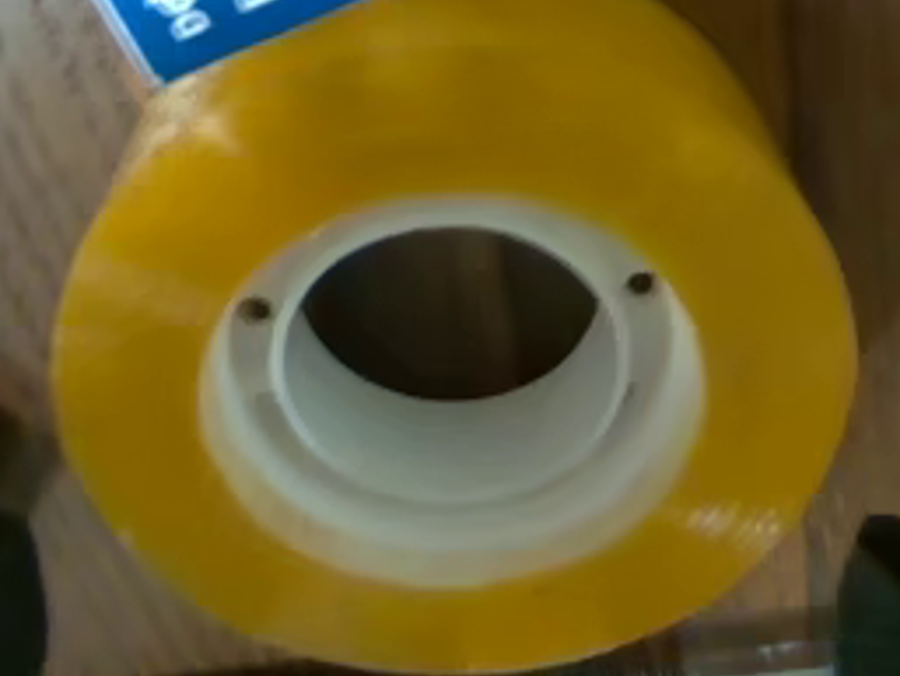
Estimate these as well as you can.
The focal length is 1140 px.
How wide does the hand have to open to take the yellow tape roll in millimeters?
54 millimeters or so.

